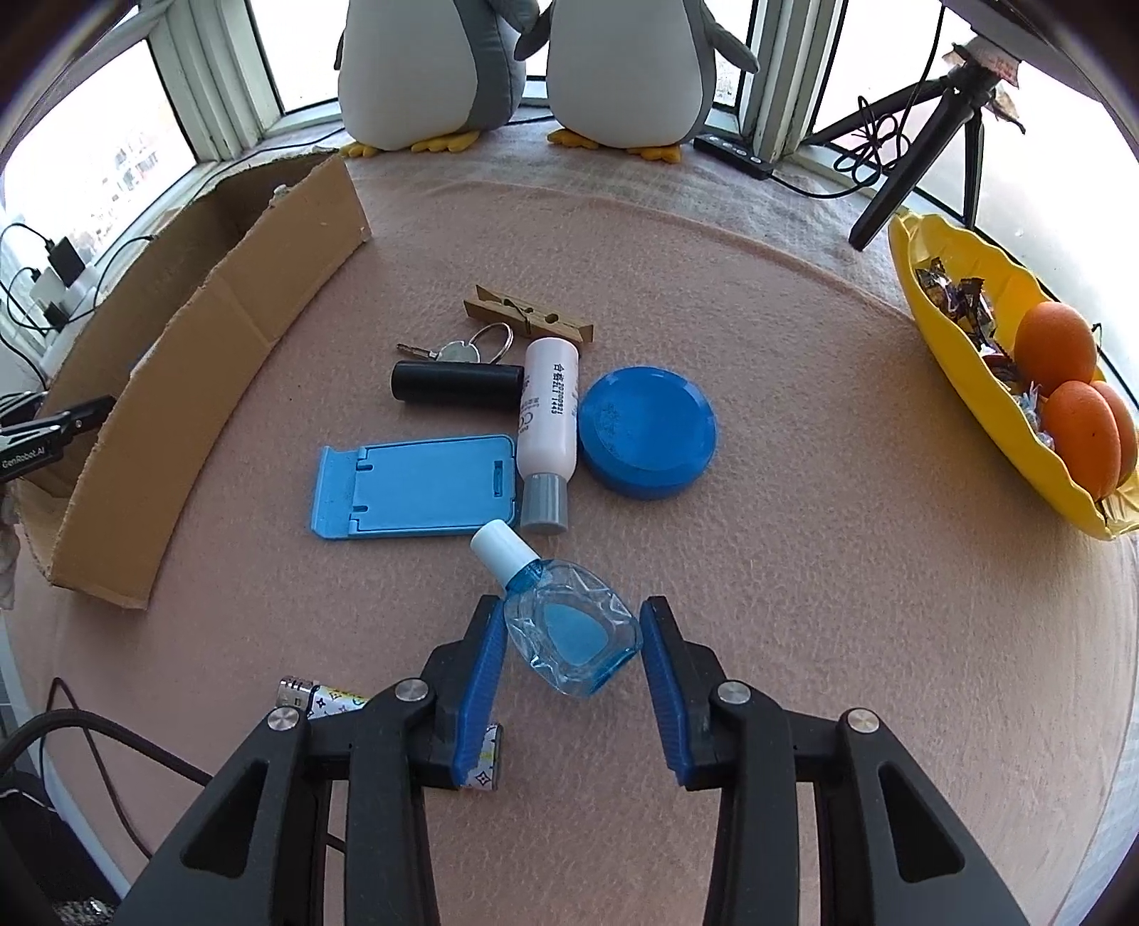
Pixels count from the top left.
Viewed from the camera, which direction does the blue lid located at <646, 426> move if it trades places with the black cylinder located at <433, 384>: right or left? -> left
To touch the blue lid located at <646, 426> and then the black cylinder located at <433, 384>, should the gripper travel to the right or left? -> left
